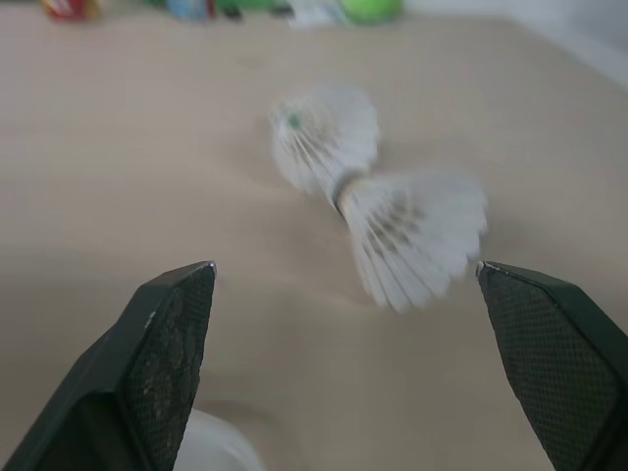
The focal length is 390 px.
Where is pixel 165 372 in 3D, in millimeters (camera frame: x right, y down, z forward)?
(-26, 24, 68)

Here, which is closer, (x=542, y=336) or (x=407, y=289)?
(x=542, y=336)

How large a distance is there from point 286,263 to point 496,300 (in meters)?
0.10

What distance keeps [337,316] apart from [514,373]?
0.07 meters

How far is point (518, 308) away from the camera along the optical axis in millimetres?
84

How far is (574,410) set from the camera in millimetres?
66

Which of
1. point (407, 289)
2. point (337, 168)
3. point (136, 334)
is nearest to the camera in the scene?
point (136, 334)

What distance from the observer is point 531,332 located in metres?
0.08

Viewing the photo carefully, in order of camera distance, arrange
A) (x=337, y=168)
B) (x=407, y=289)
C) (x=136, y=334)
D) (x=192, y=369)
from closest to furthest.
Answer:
(x=136, y=334)
(x=192, y=369)
(x=407, y=289)
(x=337, y=168)

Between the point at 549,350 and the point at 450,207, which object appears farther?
the point at 450,207

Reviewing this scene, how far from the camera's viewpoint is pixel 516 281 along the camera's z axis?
8.5 centimetres

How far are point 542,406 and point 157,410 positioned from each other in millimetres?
72

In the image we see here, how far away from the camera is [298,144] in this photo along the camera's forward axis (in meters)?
0.21

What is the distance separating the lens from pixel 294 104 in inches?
8.85

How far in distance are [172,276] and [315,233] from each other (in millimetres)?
112

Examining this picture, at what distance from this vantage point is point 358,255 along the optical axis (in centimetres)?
15.6

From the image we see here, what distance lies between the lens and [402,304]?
146 millimetres

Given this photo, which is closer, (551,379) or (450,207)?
(551,379)

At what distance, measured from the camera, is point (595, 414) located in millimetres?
61

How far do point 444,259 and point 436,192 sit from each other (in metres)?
0.03

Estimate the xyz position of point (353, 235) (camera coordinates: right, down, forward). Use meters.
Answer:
(0.017, -0.001, 0.158)

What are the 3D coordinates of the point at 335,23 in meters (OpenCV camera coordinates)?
(0.027, -0.266, 0.473)
